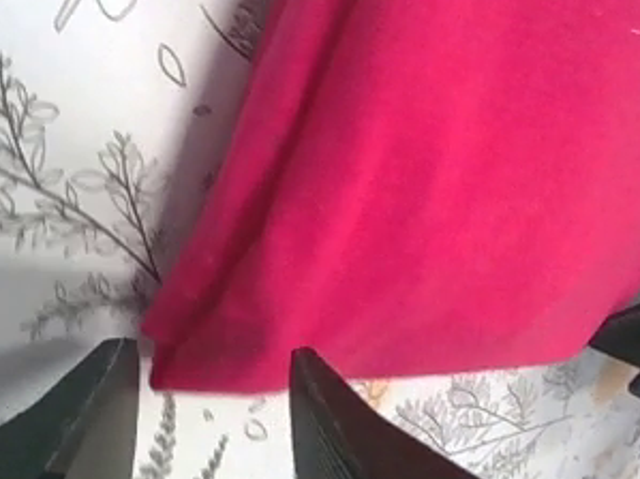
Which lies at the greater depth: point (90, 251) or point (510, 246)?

point (510, 246)

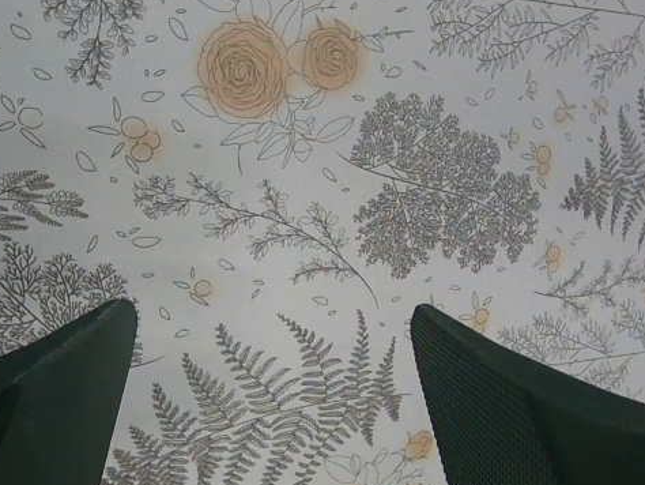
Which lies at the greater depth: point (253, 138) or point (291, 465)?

point (291, 465)

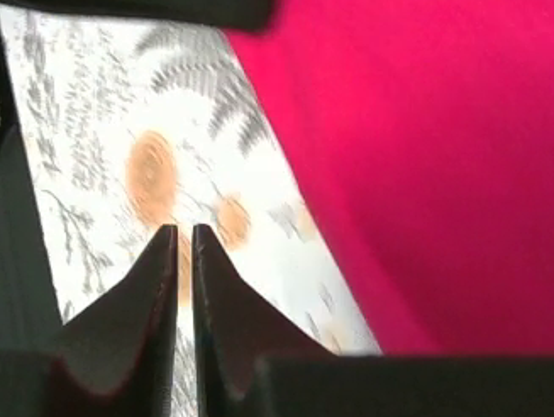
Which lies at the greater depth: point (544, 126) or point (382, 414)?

point (544, 126)

